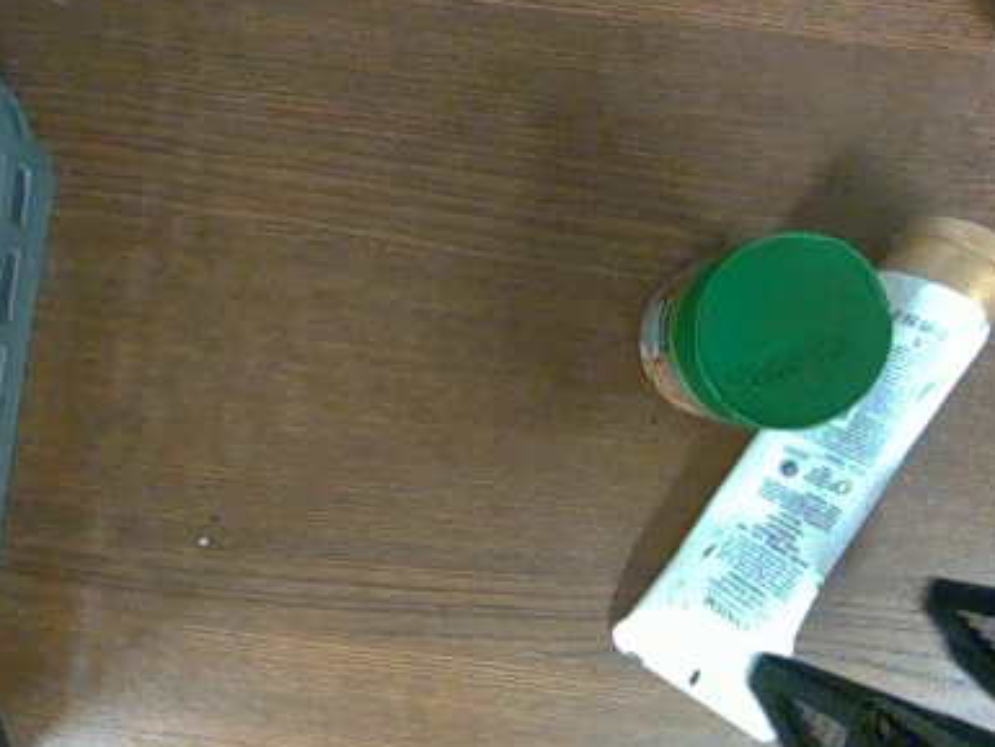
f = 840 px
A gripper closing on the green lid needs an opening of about 7 cm.
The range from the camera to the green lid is 28 cm.
